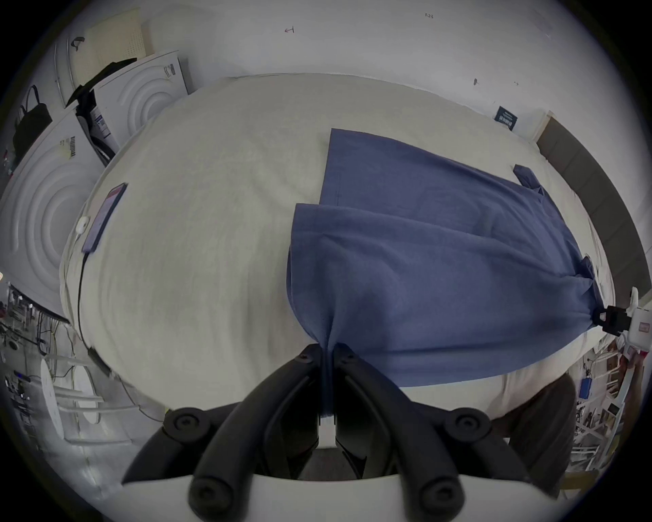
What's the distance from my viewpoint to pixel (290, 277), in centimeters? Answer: 16.2 cm.
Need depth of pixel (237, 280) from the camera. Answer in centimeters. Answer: 16.3 cm.
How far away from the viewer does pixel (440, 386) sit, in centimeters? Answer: 12.4 cm.
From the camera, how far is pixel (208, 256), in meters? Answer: 0.171 m.
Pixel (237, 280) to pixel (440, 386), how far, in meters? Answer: 0.203 m.
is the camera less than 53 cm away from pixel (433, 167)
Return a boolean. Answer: True
